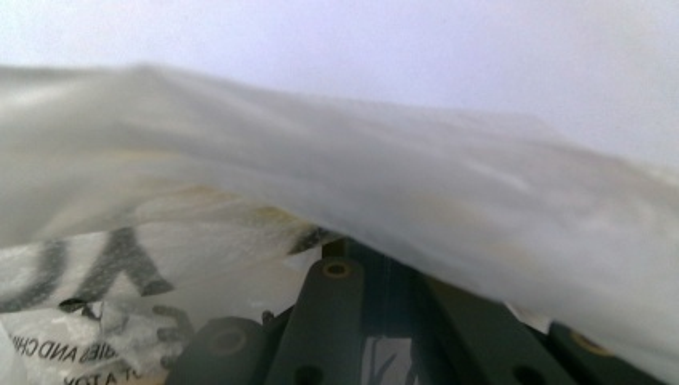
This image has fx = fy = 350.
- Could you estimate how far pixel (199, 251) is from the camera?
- Somewhere near 10.5cm.
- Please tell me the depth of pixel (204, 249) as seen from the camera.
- 10.5cm.
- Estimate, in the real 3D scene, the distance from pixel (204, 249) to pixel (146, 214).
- They're about 2.0cm apart.
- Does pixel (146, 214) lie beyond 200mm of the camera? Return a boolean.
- false
